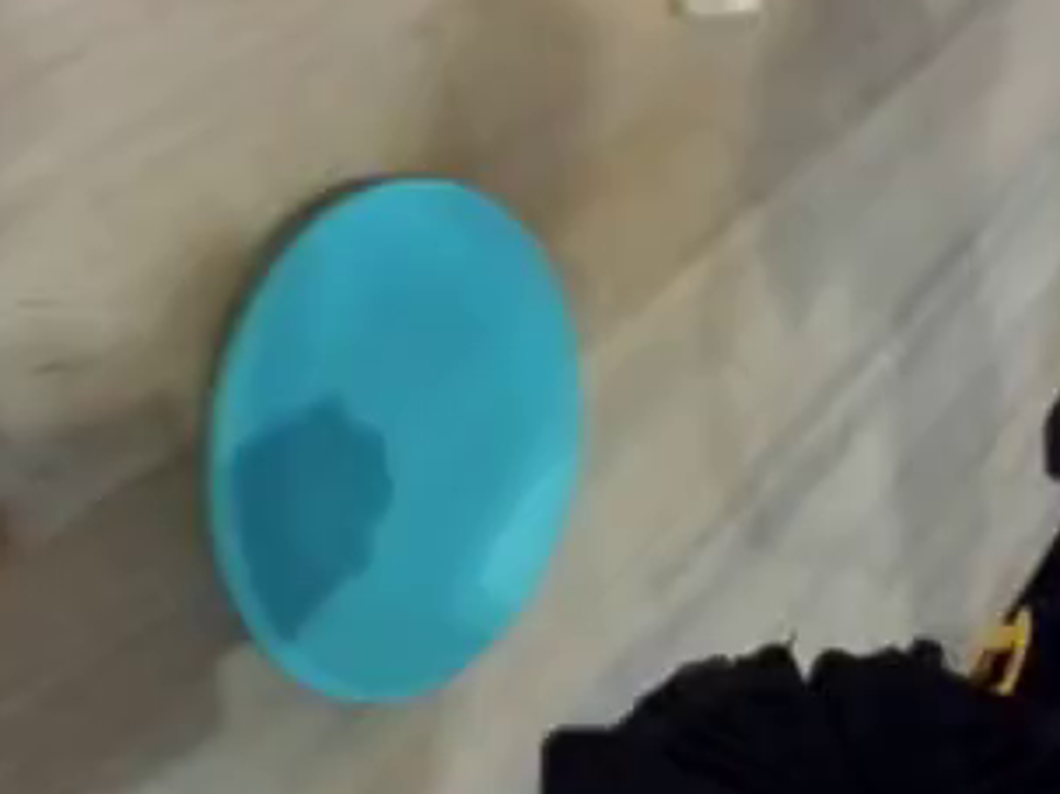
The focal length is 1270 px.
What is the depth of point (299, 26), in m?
0.243
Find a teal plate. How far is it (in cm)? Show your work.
Location: (400, 390)
Endpoints: (395, 183), (395, 697)
Apparent size = 697 - 183 = 514 px
Real size: about 11.3 cm
Distance from the camera = focal length * real size / apparent size = 1270 * 11.3 / 514 = 27.9 cm
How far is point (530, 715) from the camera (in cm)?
35.2
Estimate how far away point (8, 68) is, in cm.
20.2
